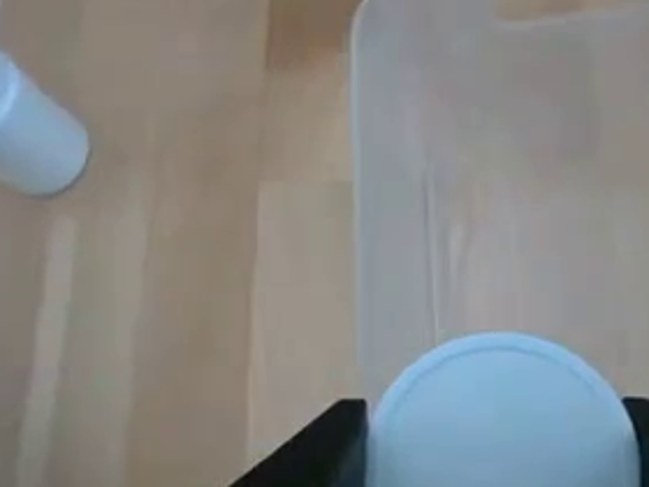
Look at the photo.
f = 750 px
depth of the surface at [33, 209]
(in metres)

0.354 metres

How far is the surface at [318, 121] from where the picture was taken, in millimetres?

328 millimetres

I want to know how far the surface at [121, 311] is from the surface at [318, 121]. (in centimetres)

11.3 centimetres

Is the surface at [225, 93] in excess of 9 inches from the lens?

yes

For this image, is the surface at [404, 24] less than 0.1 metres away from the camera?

no

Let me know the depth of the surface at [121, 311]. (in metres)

0.319 metres

